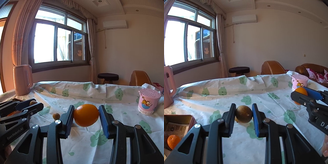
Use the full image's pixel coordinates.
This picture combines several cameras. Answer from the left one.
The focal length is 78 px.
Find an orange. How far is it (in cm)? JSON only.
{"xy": [86, 115], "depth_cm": 10.0}
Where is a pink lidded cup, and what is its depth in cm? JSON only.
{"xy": [148, 103], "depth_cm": 21.1}
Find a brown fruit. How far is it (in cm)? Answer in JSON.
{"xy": [33, 102], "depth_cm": 13.8}
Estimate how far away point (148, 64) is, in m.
1.631
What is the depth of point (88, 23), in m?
1.811
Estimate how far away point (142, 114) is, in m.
0.232
